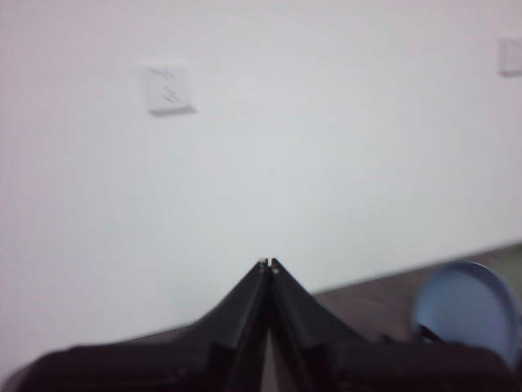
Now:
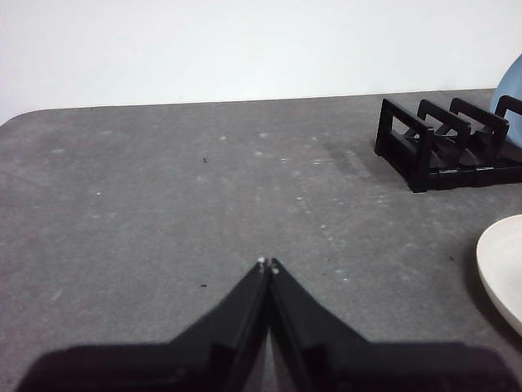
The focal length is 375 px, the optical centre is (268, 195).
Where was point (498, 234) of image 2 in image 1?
out of view
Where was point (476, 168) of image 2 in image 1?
out of view
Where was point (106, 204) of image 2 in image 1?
out of view
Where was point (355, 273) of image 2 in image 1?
out of view
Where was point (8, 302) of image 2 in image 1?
out of view
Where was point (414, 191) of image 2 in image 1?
out of view
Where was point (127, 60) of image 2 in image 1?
[102, 306]
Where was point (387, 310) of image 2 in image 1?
out of view
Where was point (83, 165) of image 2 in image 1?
out of view
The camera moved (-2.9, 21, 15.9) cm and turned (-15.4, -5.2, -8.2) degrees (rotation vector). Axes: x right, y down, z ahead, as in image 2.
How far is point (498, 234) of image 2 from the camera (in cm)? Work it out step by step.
Match in image 1: out of view, so can't triangulate
Estimated depth ≈ 33.2 cm
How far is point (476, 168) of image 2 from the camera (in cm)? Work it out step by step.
Match in image 1: out of view, so can't triangulate
Estimated depth ≈ 43.9 cm
